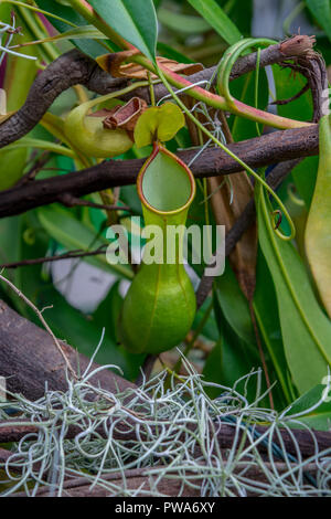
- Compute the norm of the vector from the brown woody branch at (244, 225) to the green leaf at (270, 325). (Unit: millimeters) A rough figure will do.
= 73
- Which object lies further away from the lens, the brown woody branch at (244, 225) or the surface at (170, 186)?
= brown woody branch at (244, 225)
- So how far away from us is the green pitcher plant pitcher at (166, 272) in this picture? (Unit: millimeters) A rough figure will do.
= 488
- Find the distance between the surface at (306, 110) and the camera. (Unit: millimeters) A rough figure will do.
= 523
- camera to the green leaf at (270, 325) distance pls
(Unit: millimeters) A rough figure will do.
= 535
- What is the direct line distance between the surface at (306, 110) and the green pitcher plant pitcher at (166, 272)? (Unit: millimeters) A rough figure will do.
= 151
